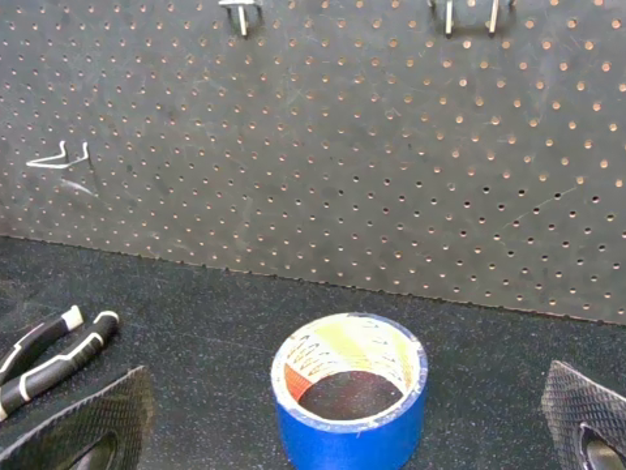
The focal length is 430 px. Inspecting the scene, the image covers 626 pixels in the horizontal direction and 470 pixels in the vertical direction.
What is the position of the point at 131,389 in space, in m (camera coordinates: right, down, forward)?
(-0.037, 0.032, 0.091)

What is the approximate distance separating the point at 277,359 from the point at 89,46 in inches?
12.66

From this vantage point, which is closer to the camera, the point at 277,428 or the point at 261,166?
the point at 277,428

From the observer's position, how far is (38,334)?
0.346 meters

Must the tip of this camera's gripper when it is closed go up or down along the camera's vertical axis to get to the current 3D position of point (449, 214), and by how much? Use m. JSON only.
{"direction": "up", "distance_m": 0.048}

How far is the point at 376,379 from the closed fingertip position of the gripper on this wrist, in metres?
0.209

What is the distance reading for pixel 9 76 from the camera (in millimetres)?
429

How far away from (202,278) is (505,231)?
0.278m

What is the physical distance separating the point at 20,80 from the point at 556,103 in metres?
0.468

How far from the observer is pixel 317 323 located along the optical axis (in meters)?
0.273

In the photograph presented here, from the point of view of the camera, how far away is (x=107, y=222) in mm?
461

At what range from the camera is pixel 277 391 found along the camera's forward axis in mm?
232

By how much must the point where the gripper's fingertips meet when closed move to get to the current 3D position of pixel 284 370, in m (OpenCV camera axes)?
(-0.024, 0.047, 0.150)

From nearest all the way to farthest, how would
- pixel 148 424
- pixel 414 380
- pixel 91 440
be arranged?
pixel 91 440 → pixel 148 424 → pixel 414 380

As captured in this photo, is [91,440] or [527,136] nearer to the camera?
[91,440]

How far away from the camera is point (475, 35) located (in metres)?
0.274

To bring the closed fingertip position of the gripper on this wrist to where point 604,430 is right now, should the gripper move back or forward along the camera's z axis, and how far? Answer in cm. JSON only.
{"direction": "back", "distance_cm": 2.7}

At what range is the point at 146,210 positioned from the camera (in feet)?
1.438

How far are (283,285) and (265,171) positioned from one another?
0.351 feet

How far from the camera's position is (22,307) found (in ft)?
1.315

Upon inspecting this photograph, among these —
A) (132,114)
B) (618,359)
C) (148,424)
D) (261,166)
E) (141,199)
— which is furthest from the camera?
(141,199)

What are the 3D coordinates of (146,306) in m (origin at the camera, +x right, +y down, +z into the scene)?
(-0.146, 0.063, 0.391)

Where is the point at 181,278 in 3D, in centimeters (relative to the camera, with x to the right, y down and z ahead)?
(-12.6, 4.2, 42.4)

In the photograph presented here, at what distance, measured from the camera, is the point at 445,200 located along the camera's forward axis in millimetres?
329

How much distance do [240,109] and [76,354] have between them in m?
0.224

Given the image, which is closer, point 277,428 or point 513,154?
point 277,428

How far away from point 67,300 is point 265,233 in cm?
18.9
